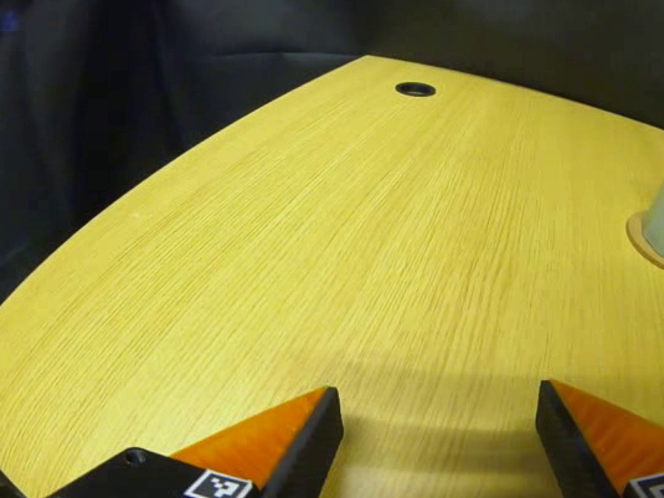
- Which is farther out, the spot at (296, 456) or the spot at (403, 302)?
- the spot at (403, 302)
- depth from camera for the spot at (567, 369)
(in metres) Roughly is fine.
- 0.17 m
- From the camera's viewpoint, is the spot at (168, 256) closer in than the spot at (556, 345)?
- no
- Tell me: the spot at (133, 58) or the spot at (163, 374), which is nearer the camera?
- the spot at (163, 374)
